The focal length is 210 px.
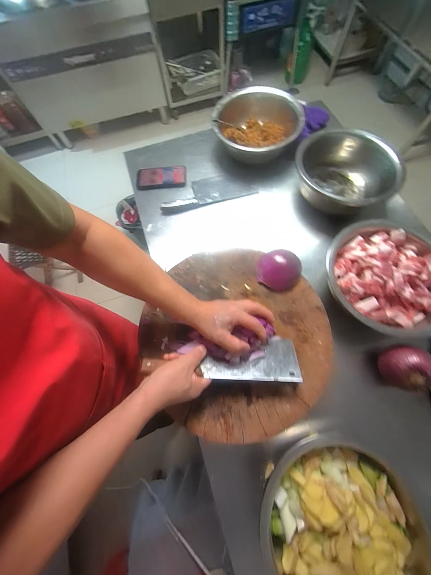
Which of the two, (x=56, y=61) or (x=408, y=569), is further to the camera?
(x=56, y=61)

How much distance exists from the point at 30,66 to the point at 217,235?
1951 mm

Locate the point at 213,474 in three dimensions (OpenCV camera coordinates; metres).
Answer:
(-0.004, 0.410, 0.471)

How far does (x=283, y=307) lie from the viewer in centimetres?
49.9

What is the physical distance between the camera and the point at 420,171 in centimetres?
171.5

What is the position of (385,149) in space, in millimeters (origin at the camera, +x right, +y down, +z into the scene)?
(470, -382, 595)

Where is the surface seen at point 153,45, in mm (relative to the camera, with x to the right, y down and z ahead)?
(-430, -1670, 1483)

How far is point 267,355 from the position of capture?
1.448 feet

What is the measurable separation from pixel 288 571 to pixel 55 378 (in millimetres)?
489

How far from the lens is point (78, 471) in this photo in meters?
0.27

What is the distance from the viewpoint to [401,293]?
1.507 feet

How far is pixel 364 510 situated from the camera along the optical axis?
372 millimetres

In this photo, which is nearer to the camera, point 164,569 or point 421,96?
point 164,569

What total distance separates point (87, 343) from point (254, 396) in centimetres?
32.5

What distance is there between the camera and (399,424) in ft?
2.10

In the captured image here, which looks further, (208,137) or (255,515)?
(208,137)

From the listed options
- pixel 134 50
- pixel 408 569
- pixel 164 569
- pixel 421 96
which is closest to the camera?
pixel 408 569

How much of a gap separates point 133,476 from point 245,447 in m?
1.04

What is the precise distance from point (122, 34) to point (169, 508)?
8.565 ft

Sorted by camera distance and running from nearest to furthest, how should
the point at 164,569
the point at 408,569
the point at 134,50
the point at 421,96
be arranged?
the point at 408,569 → the point at 164,569 → the point at 134,50 → the point at 421,96

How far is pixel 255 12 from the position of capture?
1541 millimetres

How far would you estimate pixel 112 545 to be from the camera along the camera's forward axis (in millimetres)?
1015

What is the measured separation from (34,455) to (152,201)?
0.66 metres
